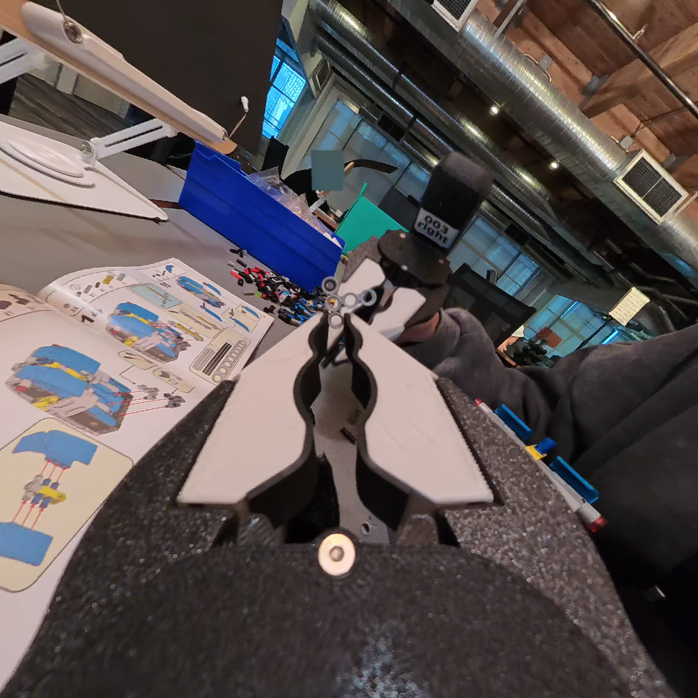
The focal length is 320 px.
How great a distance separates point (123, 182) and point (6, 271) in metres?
0.330

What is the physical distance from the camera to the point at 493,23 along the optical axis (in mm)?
3111

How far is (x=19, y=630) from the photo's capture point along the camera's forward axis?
0.297 feet

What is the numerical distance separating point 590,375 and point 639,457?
4.74 inches

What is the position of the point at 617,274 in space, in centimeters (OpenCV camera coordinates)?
(411.8, -113.8, 503.3)

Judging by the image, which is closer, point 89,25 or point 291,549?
point 291,549

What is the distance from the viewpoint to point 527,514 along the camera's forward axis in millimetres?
62

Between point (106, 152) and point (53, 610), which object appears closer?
point (53, 610)

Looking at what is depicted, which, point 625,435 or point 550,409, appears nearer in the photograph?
point 625,435

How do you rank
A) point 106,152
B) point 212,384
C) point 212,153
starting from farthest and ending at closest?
point 212,153, point 106,152, point 212,384

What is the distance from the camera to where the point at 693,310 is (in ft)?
14.845

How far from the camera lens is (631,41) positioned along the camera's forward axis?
221.6 centimetres

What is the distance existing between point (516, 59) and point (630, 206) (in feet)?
6.080

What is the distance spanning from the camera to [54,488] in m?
0.117

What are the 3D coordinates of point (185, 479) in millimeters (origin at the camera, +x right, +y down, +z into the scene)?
(-34, 27, 66)

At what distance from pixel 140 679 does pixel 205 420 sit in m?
0.048

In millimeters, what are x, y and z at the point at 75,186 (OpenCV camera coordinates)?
(-299, -176, 342)

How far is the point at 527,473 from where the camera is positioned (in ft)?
0.229

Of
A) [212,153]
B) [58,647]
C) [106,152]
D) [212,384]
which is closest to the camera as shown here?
[58,647]

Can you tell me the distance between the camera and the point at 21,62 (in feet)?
0.805

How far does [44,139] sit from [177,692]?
591mm

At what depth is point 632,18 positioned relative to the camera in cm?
267.7

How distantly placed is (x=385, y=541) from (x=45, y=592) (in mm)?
174
